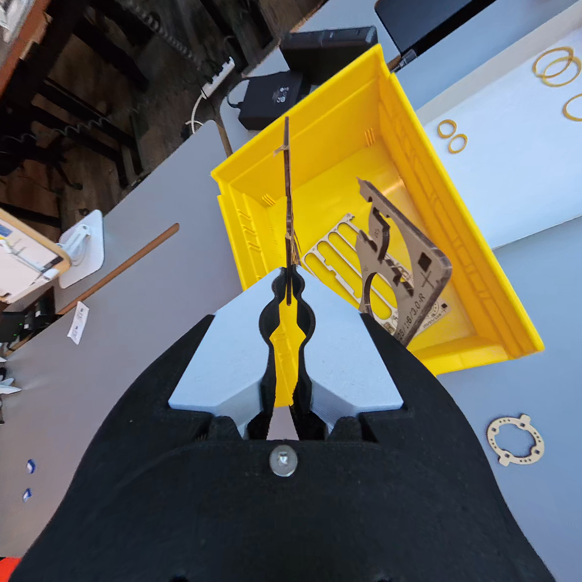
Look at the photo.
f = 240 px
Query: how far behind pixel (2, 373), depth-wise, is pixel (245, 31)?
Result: Pixel (245, 31) is farther by 63.7 centimeters.
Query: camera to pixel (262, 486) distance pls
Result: Approximately 4.7 centimeters.
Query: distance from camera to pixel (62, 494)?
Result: I'd say 59.1 centimeters.
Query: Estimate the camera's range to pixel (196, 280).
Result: Maybe 45.5 centimeters.
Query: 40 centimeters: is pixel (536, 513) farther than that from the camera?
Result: nope
